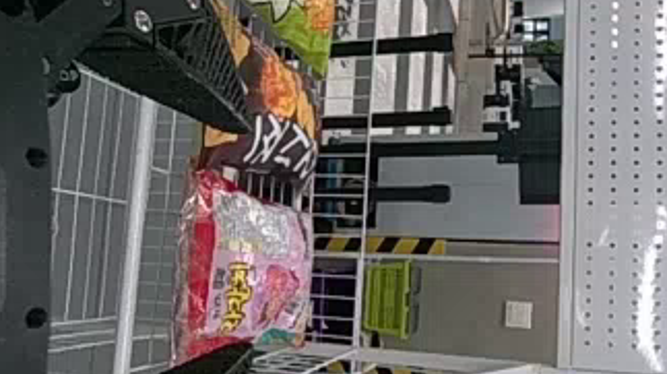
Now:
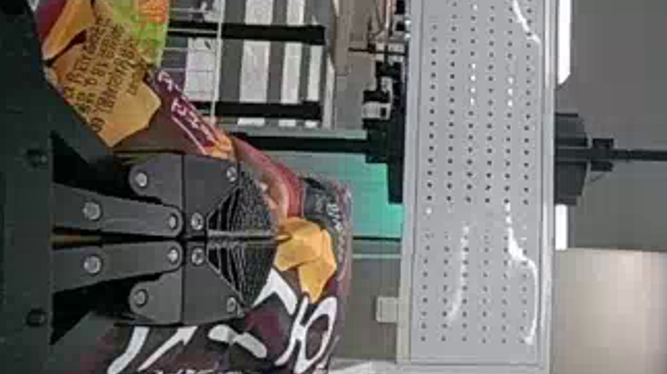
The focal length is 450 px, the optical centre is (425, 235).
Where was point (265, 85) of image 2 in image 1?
[393, 96]
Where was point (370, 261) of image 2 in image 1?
[502, 265]
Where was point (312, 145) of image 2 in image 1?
[441, 150]
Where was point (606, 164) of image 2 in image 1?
out of view
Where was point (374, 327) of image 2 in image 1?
[503, 332]
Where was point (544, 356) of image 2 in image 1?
out of view
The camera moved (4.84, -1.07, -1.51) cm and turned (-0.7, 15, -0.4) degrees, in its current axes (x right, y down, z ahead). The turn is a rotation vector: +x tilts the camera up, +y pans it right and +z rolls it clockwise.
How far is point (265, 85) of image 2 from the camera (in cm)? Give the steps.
Match in image 1: (393, 96)
Lens distortion: small
Corrected for the turn = (393, 96) rotated by (0.7, -15, 0.4) degrees = (270, 81)
Disparity in x = 270 − 265 = 5 px, too small to triangulate
Depth by eye ≈ 368.9 cm
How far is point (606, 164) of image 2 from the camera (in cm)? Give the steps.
Match in image 1: out of view, so can't triangulate
Depth by eye ≈ 153.6 cm
